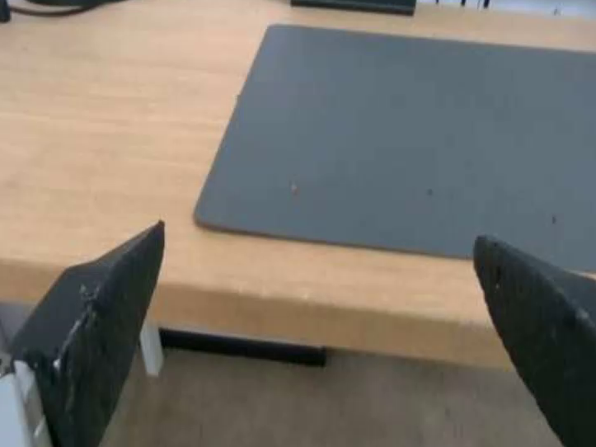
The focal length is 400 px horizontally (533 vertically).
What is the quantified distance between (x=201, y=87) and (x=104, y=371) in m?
0.328

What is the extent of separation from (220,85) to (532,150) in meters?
0.278

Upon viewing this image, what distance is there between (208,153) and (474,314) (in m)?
0.195

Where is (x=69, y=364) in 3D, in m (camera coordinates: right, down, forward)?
(-0.045, 0.021, 0.076)

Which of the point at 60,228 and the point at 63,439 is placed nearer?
the point at 63,439

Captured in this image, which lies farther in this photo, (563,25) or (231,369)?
(231,369)

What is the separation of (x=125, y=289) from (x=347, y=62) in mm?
406

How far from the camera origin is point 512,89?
0.429 meters

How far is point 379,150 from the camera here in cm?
30.9

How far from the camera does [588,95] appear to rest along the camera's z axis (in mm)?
429

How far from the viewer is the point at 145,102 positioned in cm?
35.6

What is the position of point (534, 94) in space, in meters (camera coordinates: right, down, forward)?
(0.241, -0.098, 0.420)

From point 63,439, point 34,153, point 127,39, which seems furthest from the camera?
point 127,39

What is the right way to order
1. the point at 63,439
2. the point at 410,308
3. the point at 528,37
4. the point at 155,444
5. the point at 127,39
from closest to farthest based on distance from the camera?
1. the point at 63,439
2. the point at 410,308
3. the point at 127,39
4. the point at 528,37
5. the point at 155,444

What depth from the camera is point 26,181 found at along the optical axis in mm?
259

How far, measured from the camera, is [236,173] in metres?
0.274

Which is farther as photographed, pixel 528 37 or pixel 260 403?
pixel 260 403

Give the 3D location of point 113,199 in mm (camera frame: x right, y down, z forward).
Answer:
(-116, -11, 249)

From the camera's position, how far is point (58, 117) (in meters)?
0.326

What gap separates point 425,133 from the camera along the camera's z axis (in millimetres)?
338

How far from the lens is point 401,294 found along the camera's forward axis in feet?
0.683

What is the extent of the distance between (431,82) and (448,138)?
4.40 inches

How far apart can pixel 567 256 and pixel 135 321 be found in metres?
0.235
